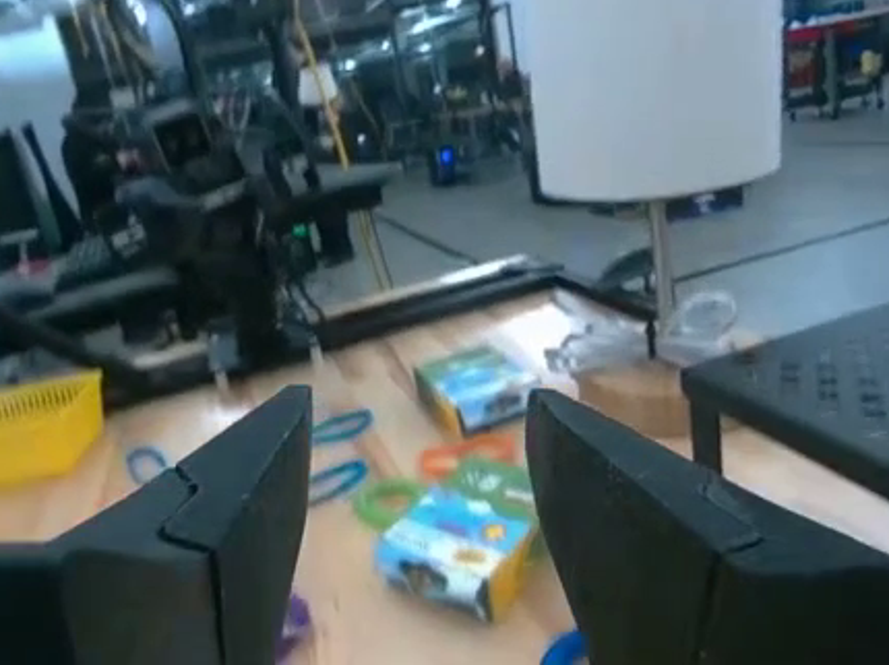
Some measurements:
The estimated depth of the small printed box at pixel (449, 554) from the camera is 35.3 centimeters.
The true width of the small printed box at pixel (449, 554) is 7.6 centimeters.
